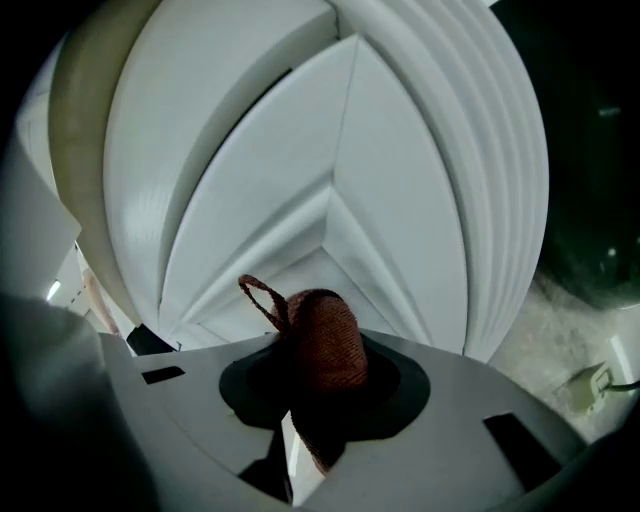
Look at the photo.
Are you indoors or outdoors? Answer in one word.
Indoors

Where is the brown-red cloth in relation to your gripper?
Between the gripper's jaws

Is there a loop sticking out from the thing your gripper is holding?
Yes, there is.

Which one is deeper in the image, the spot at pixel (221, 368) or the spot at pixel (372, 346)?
The spot at pixel (372, 346).

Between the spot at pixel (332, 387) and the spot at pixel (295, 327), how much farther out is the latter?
2.1 cm.

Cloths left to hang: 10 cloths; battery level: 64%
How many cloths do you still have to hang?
I still have 10 cloths left to hang.

